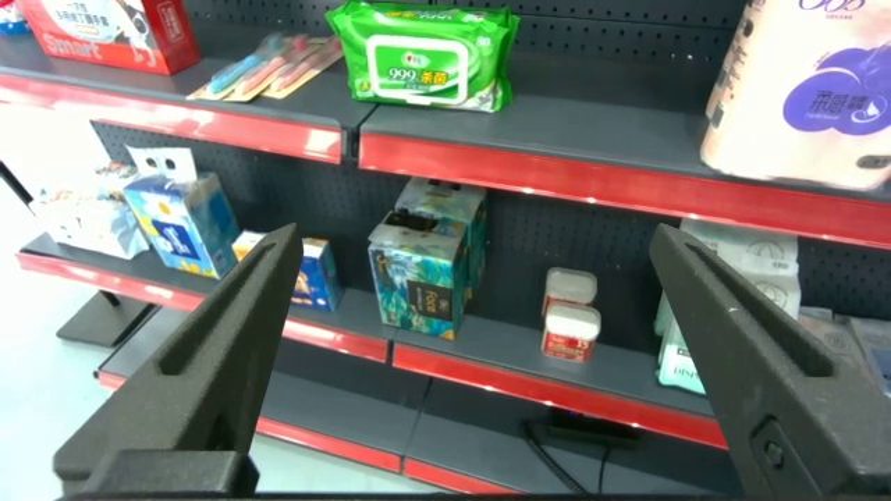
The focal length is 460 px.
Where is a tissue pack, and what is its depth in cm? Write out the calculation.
Pixel: (181, 209)
Endpoints: (167, 178), (208, 276)
Size in pixels = √((208 − 167)² + (276 − 178)²) = 106 px
True size ≈ 18.6 cm
Depth = focal length × true size / size in pixels = 460 × 18.6 / 106 = 80.7 cm
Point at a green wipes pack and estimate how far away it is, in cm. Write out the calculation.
Pixel: (425, 50)
Endpoints: (343, 51), (506, 60)
Size in pixels = √((506 − 343)² + (60 − 51)²) = 163 px
True size ≈ 18.6 cm
Depth = focal length × true size / size in pixels = 460 × 18.6 / 163 = 52.5 cm
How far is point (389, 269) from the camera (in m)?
0.697
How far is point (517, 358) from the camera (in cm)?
75.0
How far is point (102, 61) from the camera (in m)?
0.640
